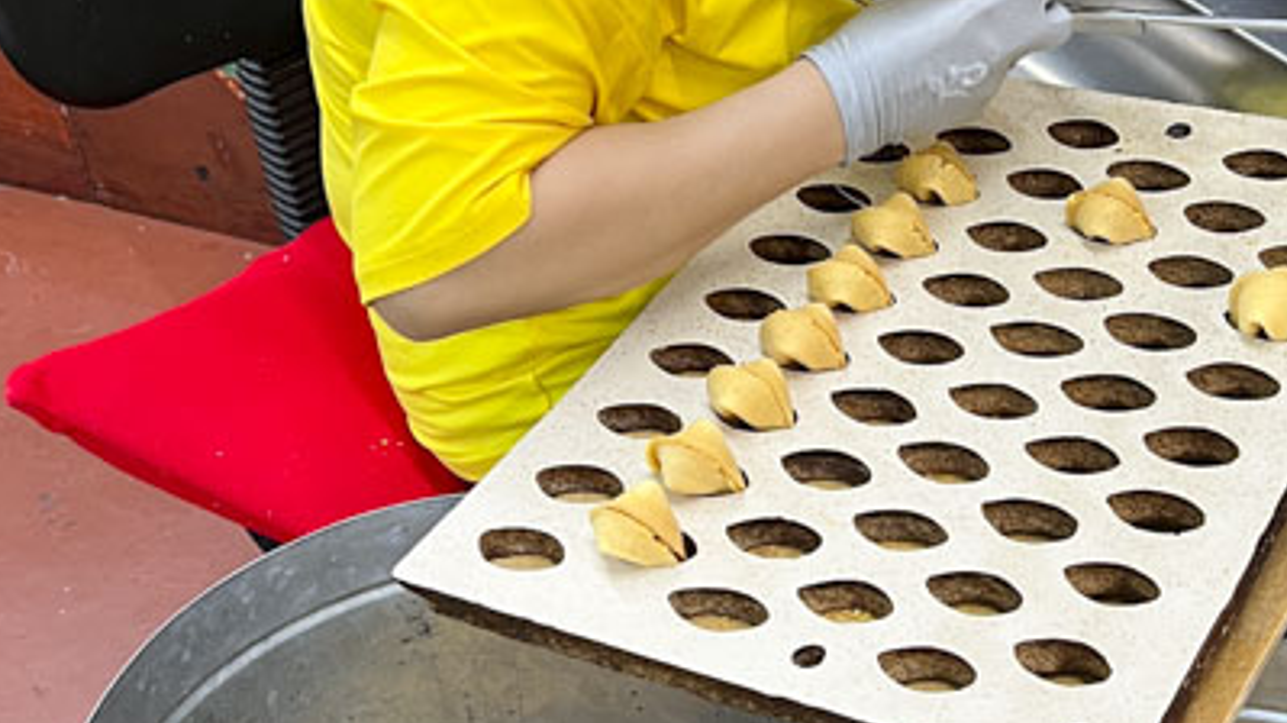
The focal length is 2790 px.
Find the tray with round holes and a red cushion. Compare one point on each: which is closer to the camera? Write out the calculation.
Tray with round holes: pixel (972, 443), depth: about 116.6 cm
Red cushion: pixel (246, 398), depth: about 144.4 cm
Compare the depths: 116.6 < 144.4
Closer: tray with round holes
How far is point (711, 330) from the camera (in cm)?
123.4
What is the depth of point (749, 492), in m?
1.138
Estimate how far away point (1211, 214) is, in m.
1.295
